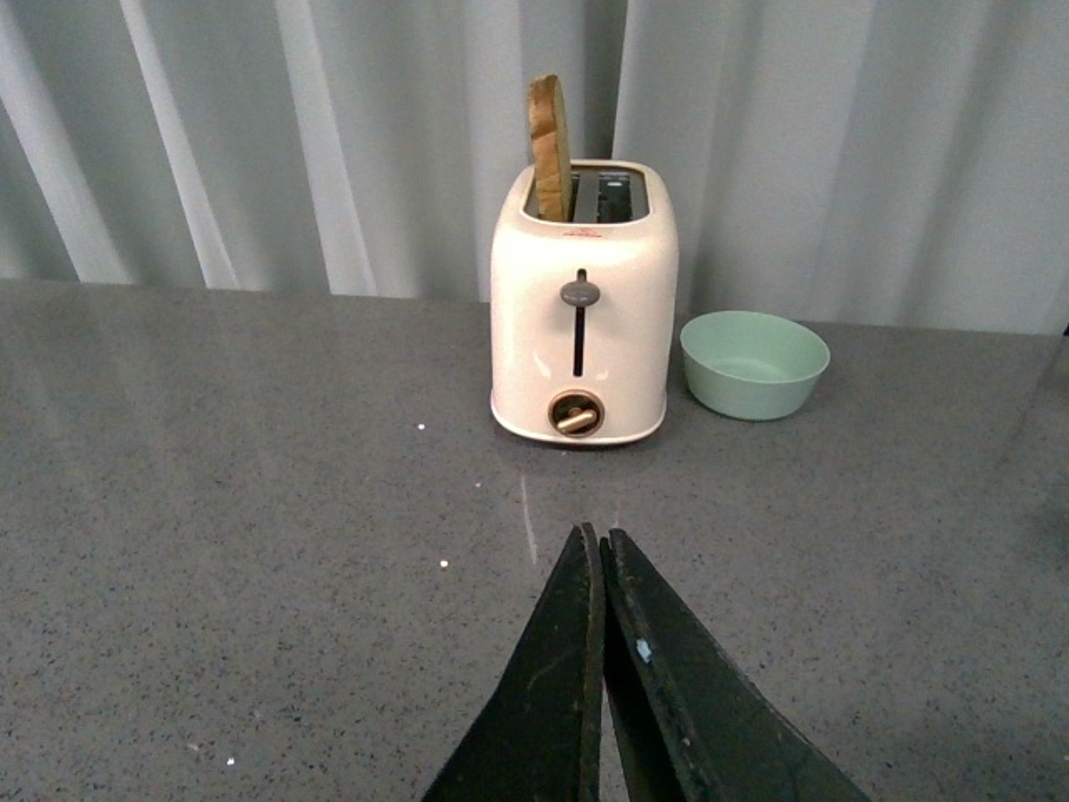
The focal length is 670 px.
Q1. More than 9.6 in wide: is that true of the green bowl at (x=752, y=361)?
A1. No

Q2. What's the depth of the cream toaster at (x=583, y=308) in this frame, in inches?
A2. Depth: 16.5 in.

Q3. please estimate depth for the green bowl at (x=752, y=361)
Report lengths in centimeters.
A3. I'd estimate 60.4 cm.

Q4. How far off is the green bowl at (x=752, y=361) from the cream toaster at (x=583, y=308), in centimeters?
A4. It comes to 24.9 cm.

